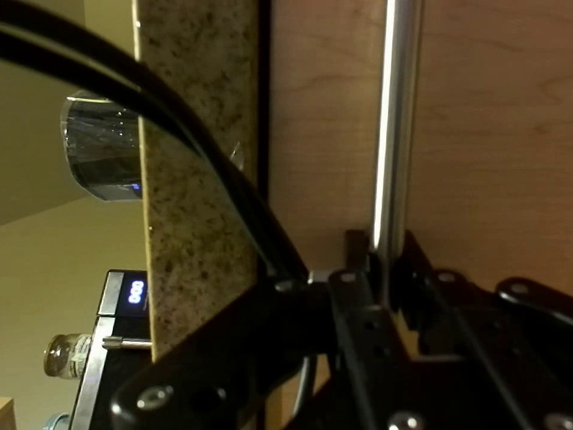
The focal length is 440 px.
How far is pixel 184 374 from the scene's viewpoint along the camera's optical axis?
0.09m

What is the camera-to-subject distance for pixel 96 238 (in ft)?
11.93

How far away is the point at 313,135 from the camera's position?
7.22 inches

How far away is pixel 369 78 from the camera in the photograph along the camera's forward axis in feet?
0.58

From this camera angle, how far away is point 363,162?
0.600 ft

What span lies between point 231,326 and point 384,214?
0.07 m

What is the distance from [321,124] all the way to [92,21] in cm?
480.0

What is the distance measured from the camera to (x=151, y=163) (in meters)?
0.16

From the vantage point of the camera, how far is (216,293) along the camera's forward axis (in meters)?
0.17

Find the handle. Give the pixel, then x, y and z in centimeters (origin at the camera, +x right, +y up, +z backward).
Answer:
(397, 120), at (3.7, 3.2, -14.6)

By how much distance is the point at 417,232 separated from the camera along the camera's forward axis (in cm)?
19.0

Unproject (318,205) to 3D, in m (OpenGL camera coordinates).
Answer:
(0.014, 0.004, -0.190)

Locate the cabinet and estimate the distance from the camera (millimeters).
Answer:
(500, 150), 179 millimeters

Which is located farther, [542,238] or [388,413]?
[542,238]

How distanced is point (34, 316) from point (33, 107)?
2.01 metres

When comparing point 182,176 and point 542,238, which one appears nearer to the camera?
point 182,176

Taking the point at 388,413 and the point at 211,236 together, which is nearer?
the point at 388,413

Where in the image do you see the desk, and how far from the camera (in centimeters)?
[202,251], 16.8 centimeters

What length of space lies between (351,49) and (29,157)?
13.672ft

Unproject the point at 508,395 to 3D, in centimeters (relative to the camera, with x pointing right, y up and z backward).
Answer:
(3.9, -3.2, -7.6)
